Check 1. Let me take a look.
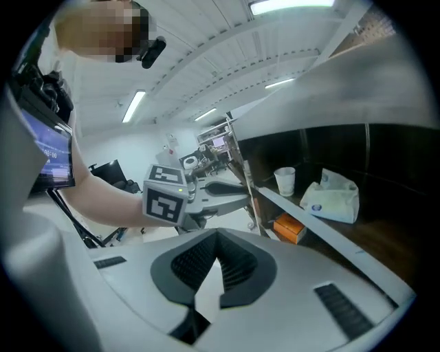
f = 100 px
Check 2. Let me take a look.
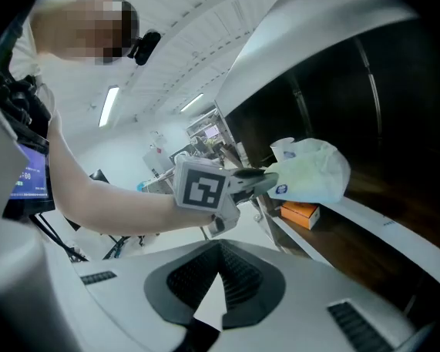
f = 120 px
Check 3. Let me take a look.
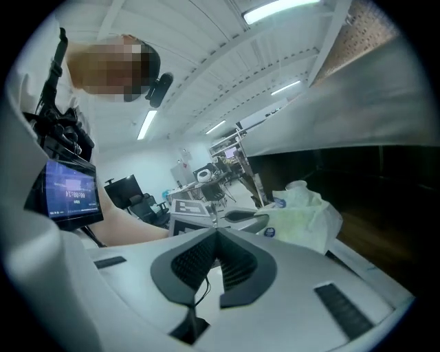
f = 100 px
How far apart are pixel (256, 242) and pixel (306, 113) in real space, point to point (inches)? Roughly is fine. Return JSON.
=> {"estimate_in": 6}
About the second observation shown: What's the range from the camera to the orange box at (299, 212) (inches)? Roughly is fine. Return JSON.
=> {"estimate_in": 16}
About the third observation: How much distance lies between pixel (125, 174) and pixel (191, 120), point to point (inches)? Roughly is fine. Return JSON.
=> {"estimate_in": 116}
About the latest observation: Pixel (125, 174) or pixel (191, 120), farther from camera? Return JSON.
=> {"estimate": "pixel (191, 120)"}
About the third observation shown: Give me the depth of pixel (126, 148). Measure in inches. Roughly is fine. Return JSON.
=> {"estimate_in": 107}
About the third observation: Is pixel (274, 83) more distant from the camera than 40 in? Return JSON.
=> {"estimate": true}
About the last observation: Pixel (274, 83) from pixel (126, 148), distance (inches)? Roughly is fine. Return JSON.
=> {"estimate_in": 215}
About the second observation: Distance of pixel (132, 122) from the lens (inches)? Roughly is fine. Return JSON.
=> {"estimate_in": 123}
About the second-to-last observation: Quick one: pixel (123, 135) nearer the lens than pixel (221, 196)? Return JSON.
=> {"estimate": false}
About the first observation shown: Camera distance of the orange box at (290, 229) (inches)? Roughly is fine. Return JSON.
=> {"estimate_in": 16}
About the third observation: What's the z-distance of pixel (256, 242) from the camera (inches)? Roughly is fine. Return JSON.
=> {"estimate_in": 3}
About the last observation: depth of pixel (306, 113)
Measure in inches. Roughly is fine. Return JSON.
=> {"estimate_in": 4}
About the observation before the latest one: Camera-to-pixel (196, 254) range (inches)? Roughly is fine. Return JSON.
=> {"estimate_in": 3}
